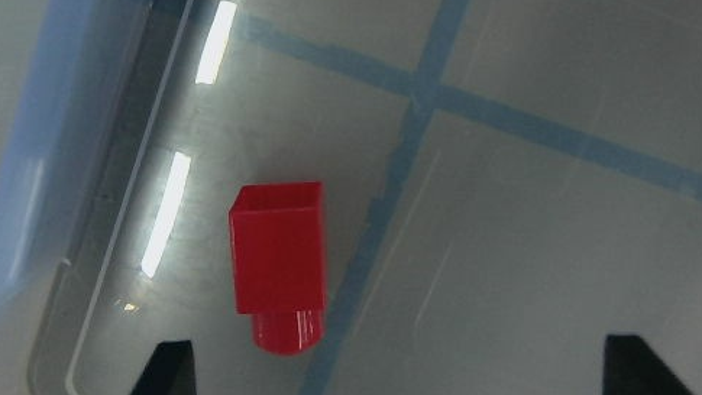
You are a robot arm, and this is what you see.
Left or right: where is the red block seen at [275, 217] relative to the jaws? Going by the photo, left.
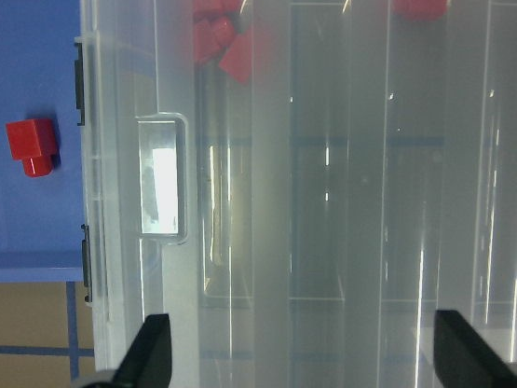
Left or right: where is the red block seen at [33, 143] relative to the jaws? Going by the photo, left.
